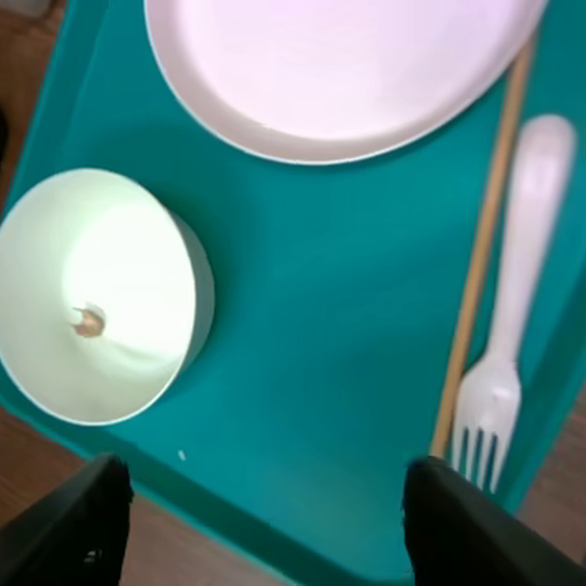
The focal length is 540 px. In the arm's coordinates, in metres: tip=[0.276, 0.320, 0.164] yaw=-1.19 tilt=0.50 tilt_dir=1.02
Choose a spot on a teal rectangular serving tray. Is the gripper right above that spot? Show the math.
Teal rectangular serving tray: at (338, 356)
Going straight down, the gripper lands at: (375, 351)
Gap right in the image ~ -0.017 m
Gap up in the image ~ -0.003 m
Image right, in the arm's axes = (cos(yaw), sin(yaw)) = (cos(-1.19), sin(-1.19)) = (0.372, -0.928)
Image up, in the arm's axes = (-sin(yaw), cos(yaw)) = (0.928, 0.372)
Move = gap right * image right + gap up * image up = -0.017 * (0.372, -0.928) + (-0.003) * (0.928, 0.372) = (-0.009, 0.015) m
New position = tip + move = (0.276, 0.320) + (-0.009, 0.015) = (0.267, 0.335) m
Length of the move = sqrt((-0.009)**2 + 0.015**2) = 0.017 m
Lined up (within 0.02 m)? 0.017 < 0.02, so yes
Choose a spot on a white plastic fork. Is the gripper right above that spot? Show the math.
White plastic fork: at (514, 306)
Going straight down, the gripper lands at: (375, 351)
Gap right in the image ~ 0.058 m
Gap up in the image ~ 0.023 m
Image right, in the arm's axes = (cos(yaw), sin(yaw)) = (cos(-1.19), sin(-1.19)) = (0.372, -0.928)
Image up, in the arm's axes = (-sin(yaw), cos(yaw)) = (0.928, 0.372)
Move = gap right * image right + gap up * image up = 0.058 * (0.372, -0.928) + 0.023 * (0.928, 0.372) = (0.043, -0.045) m
New position = tip + move = (0.276, 0.320) + (0.043, -0.045) = (0.319, 0.275) m
Length of the move = sqrt(0.043**2 + (-0.045)**2) = 0.062 m
Lined up (within 0.02 m)? 0.062 >= 0.02, so no
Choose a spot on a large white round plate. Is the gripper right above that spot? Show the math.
Large white round plate: at (338, 60)
Going straight down, the gripper lands at: (375, 351)
Gap right in the image ~ -0.019 m
Gap up in the image ~ 0.137 m
Image right, in the arm's axes = (cos(yaw), sin(yaw)) = (cos(-1.19), sin(-1.19)) = (0.372, -0.928)
Image up, in the arm's axes = (-sin(yaw), cos(yaw)) = (0.928, 0.372)
Move = gap right * image right + gap up * image up = -0.019 * (0.372, -0.928) + 0.137 * (0.928, 0.372) = (0.120, 0.069) m
New position = tip + move = (0.276, 0.320) + (0.120, 0.069) = (0.396, 0.389) m
Length of the move = sqrt(0.120**2 + 0.069**2) = 0.138 m
Lined up (within 0.02 m)? 0.138 >= 0.02, so no
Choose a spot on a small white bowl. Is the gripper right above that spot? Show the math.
Small white bowl: at (99, 298)
Going straight down, the gripper lands at: (375, 351)
Gap right in the image ~ -0.152 m
Gap up in the image ~ 0.022 m
Image right, in the arm's axes = (cos(yaw), sin(yaw)) = (cos(-1.19), sin(-1.19)) = (0.372, -0.928)
Image up, in the arm's axes = (-sin(yaw), cos(yaw)) = (0.928, 0.372)
Move = gap right * image right + gap up * image up = -0.152 * (0.372, -0.928) + 0.022 * (0.928, 0.372) = (-0.036, 0.149) m
New position = tip + move = (0.276, 0.320) + (-0.036, 0.149) = (0.240, 0.469) m
Length of the move = sqrt((-0.036)**2 + 0.149**2) = 0.153 m
Lined up (within 0.02 m)? 0.153 >= 0.02, so no
